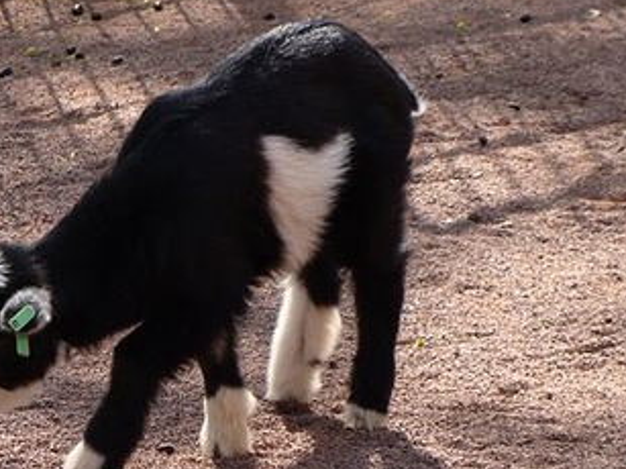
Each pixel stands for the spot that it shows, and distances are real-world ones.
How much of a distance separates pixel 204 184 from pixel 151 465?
3.07 ft

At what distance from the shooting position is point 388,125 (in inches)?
264

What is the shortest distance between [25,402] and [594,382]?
1.84 m

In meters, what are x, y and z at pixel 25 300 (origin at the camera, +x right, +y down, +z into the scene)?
(-0.76, 0.18, 5.94)

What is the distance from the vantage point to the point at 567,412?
685 centimetres

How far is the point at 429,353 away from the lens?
289 inches

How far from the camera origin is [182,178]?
6.23 m

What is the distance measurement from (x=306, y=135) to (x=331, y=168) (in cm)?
13

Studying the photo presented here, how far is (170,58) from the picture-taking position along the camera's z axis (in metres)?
9.91

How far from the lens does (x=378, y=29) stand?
1024 cm

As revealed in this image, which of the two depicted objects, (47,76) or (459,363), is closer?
(459,363)

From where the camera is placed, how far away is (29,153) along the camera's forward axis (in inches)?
351

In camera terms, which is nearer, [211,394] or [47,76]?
[211,394]

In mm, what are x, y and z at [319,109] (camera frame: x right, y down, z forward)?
(17, -363, 6529)

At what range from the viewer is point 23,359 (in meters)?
6.19

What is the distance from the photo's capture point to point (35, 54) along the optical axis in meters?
9.99

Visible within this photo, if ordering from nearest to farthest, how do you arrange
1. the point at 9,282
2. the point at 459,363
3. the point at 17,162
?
the point at 9,282 < the point at 459,363 < the point at 17,162

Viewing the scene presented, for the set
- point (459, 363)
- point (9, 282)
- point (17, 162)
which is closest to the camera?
point (9, 282)

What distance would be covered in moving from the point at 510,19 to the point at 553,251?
8.59 feet

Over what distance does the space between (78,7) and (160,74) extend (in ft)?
3.29

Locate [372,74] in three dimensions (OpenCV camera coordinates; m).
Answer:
(0.18, -0.48, 6.72)

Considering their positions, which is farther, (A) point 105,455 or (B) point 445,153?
(B) point 445,153

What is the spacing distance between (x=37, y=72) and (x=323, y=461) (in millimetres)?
3647
